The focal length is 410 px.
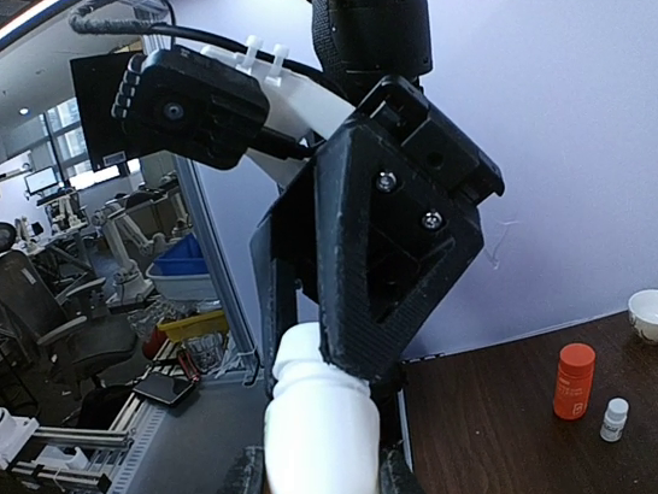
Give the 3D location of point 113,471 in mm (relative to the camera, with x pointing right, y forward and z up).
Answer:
(-379, 578, -397)

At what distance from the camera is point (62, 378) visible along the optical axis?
5.063 ft

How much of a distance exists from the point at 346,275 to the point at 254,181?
61.3 centimetres

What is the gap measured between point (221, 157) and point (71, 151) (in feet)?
14.034

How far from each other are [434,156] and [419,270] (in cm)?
4.3

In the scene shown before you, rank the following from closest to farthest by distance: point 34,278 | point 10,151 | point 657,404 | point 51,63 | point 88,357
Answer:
point 657,404
point 88,357
point 34,278
point 51,63
point 10,151

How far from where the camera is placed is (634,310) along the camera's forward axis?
0.588 m

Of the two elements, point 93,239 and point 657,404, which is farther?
point 93,239

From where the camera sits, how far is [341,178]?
120 millimetres

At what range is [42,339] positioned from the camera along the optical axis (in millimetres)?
1428

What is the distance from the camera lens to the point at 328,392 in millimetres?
93

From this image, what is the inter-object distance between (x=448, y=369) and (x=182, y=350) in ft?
1.976

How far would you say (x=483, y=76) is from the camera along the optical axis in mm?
606

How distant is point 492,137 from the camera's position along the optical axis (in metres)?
0.642

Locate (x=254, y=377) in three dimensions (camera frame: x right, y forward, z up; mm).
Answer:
(-147, 779, -260)

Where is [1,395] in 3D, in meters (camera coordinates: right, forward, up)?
(-2.311, 2.111, -1.047)

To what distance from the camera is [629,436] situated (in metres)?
0.423

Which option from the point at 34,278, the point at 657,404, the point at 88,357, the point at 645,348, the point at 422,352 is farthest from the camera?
the point at 34,278

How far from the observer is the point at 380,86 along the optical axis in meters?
0.141

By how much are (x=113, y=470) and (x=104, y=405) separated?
0.606 m

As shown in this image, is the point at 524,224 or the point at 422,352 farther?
the point at 422,352

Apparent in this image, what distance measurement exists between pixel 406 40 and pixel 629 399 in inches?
24.34
